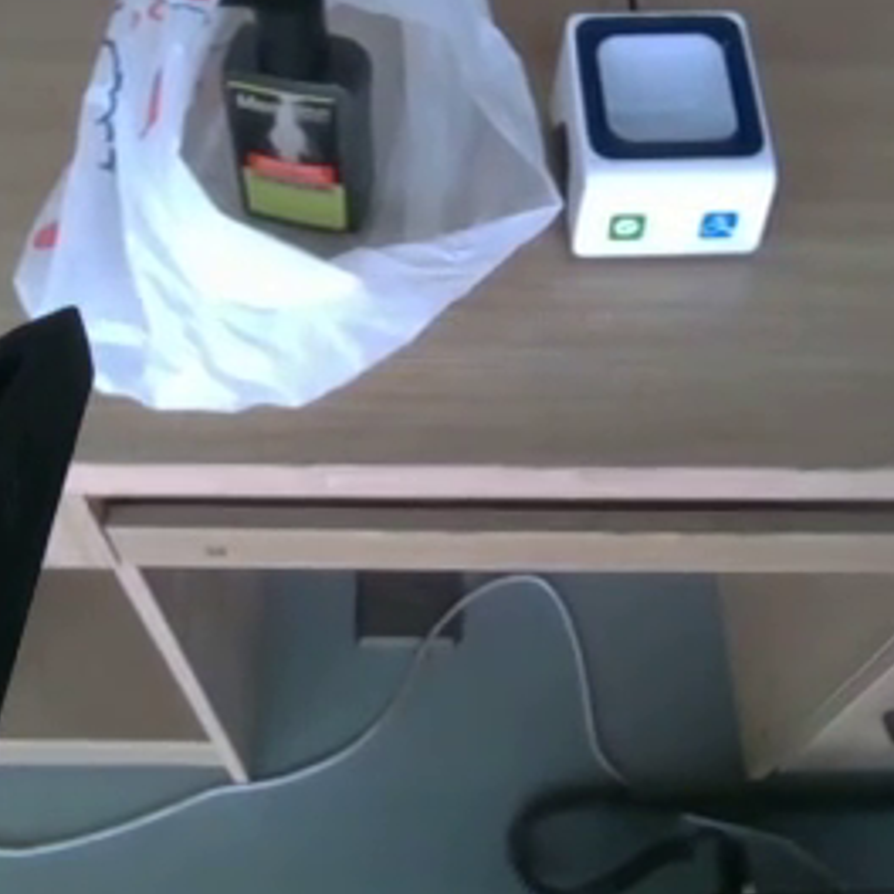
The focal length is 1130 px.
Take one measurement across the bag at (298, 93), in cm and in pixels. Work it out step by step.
Physical span: about 21.9 cm
Endpoints: (109, 24), (554, 187)
Span in pixels = sqrt((554 - 109)^2 + (187 - 24)^2) = 474 px
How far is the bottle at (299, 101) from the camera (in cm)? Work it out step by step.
Physical span: about 6.2 cm
Endpoints: (228, 101), (367, 101)
Span in pixels = 367 - 228 = 139 px
Distance from the camera = focal length * physical span / span in pixels = 1130 * 6.2 / 139 = 50.4 cm
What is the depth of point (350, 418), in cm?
51.0
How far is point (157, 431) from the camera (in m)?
0.503
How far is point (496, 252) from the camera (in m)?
0.501
